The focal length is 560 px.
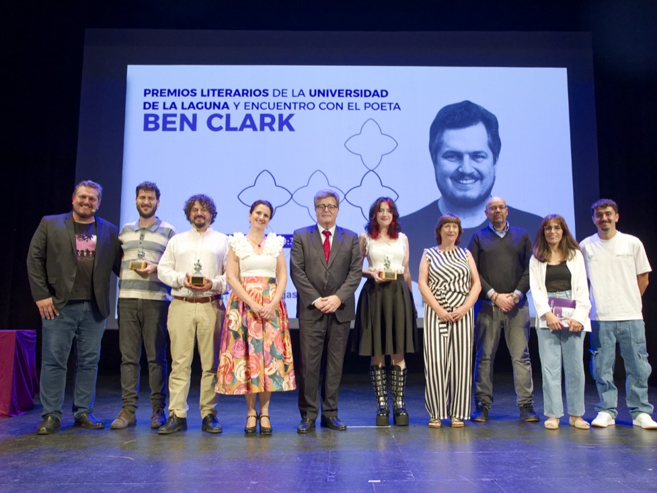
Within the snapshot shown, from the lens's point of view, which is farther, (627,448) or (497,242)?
(497,242)

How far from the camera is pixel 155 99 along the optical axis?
16.5 feet

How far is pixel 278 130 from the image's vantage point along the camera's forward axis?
4.98 metres

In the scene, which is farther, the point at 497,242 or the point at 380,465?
the point at 497,242

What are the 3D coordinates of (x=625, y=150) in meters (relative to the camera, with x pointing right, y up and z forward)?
(2.99, 0.96, 5.58)

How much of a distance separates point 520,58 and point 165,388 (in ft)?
13.7

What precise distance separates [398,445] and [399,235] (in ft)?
3.97

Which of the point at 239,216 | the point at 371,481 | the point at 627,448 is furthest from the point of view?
the point at 239,216

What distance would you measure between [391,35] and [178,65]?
6.44 ft

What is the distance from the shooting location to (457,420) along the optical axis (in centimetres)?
321

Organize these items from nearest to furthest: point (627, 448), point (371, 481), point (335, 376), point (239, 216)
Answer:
1. point (371, 481)
2. point (627, 448)
3. point (335, 376)
4. point (239, 216)

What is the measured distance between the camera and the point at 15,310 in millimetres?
5500

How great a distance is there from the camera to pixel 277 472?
2.24m

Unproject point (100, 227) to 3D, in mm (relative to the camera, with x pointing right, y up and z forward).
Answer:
(-1365, 113, 3375)

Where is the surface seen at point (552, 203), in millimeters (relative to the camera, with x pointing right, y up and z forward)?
(1978, 380, 4912)

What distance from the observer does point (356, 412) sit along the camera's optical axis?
148 inches

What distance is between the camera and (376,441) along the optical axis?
110 inches

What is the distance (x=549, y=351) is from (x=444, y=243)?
0.89 metres

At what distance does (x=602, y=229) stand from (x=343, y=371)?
124 inches

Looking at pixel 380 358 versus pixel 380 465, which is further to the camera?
pixel 380 358

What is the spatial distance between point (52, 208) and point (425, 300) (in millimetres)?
4023

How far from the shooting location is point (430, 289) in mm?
3345

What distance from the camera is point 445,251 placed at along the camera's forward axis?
11.1 feet
